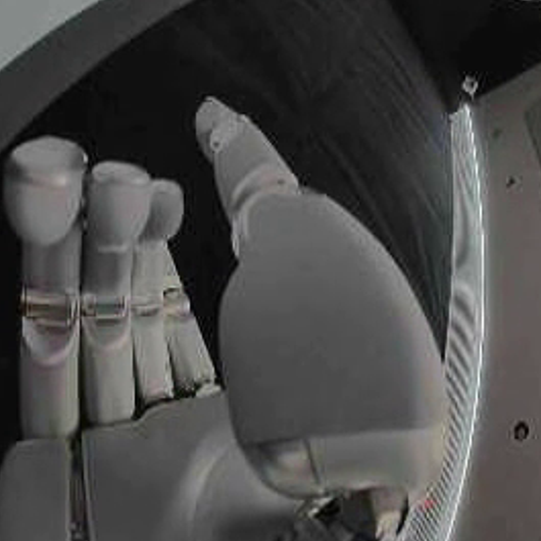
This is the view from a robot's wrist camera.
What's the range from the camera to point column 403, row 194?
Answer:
From where the picture was taken, point column 403, row 194 is about 120.2 centimeters away.
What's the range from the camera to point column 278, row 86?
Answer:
From where the picture was taken, point column 278, row 86 is about 82.8 centimeters away.
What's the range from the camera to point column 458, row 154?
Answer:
From where the picture was taken, point column 458, row 154 is about 203.0 centimeters away.
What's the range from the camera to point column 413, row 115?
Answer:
From where the picture was taken, point column 413, row 115 is about 156.7 centimeters away.
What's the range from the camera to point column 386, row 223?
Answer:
From where the picture was taken, point column 386, row 223 is about 105.6 centimeters away.
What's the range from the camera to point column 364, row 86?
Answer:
From where the picture was taken, point column 364, row 86 is about 120.5 centimeters away.
